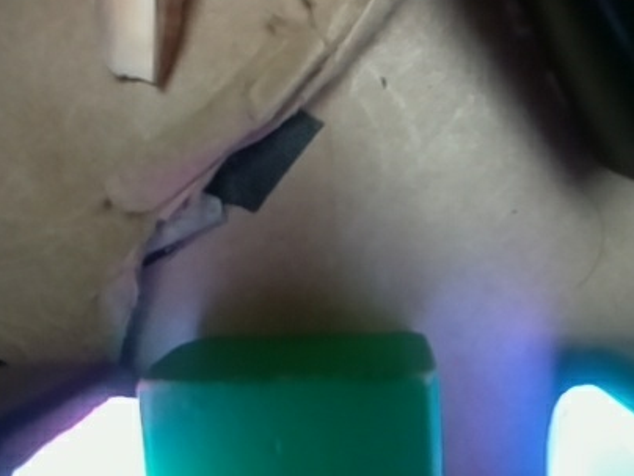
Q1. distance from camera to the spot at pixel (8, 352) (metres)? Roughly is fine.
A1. The camera is 0.07m from the spot at pixel (8, 352).

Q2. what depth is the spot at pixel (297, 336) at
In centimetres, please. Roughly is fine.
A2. 6cm.

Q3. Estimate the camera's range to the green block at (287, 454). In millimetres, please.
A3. I'd estimate 50mm.

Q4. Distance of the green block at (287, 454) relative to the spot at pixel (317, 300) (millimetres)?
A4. I get 18mm.

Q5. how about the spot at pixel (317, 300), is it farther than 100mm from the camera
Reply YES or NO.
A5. NO

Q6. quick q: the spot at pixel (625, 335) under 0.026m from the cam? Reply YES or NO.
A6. NO

